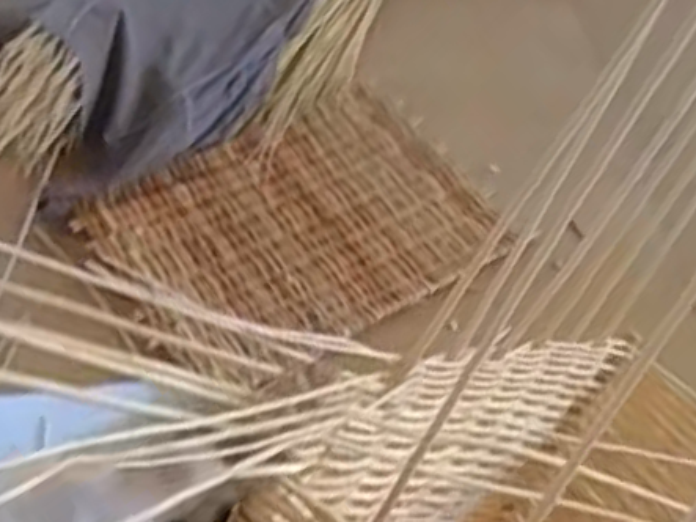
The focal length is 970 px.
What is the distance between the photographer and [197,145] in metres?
1.308

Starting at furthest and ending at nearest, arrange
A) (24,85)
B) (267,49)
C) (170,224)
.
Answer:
(267,49) → (170,224) → (24,85)

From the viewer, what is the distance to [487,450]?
73.4cm

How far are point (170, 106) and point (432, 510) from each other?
72.2 centimetres

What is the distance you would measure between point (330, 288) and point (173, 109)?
12.64 inches

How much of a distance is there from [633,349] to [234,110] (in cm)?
73.2

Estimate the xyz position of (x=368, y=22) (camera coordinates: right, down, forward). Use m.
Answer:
(0.033, -0.382, 1.559)

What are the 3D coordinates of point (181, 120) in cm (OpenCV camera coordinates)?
(-21.8, -18.4, 127.5)

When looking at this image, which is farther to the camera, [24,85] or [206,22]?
[206,22]

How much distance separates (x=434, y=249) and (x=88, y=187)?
45.3 centimetres

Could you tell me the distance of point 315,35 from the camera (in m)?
1.482

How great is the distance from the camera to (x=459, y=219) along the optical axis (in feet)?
4.190

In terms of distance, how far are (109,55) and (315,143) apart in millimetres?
299

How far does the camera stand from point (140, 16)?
4.183 feet

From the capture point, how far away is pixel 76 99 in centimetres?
120.6

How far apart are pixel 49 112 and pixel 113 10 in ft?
0.545

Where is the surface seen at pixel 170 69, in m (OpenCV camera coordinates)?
(-0.242, -0.260, 1.328)

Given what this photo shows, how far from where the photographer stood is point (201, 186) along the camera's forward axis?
50.60 inches

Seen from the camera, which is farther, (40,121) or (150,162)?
(150,162)

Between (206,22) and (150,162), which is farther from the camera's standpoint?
(206,22)

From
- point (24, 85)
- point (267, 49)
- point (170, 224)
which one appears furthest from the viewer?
point (267, 49)

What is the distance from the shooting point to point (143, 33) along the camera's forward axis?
1288 mm

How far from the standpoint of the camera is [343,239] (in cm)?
125.1
